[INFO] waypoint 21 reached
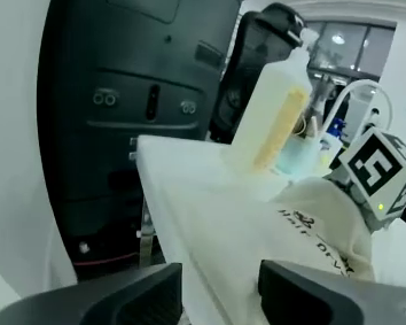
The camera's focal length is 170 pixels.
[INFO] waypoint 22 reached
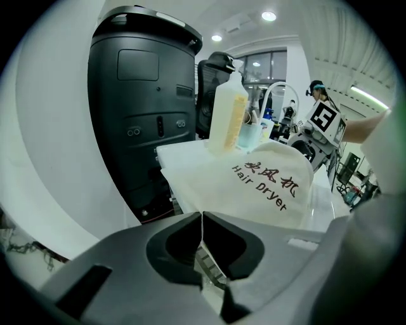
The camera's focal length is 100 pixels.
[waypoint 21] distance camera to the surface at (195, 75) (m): 0.45
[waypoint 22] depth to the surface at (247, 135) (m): 0.39
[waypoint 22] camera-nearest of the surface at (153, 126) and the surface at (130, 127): surface at (130, 127)
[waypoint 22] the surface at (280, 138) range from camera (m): 0.89
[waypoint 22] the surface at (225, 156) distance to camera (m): 0.32
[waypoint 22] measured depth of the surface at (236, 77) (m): 0.21
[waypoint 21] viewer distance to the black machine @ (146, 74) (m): 0.37
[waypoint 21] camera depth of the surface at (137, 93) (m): 0.38
